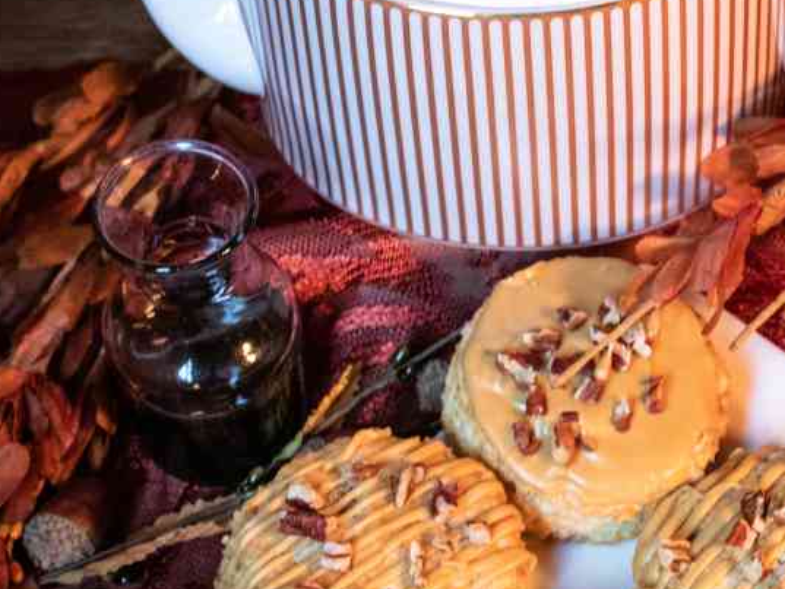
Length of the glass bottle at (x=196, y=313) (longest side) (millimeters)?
I'd say 92 millimeters.
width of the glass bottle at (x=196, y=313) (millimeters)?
Roughly 51 millimeters.
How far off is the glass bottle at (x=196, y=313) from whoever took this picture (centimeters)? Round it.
I'd estimate 90 centimeters.
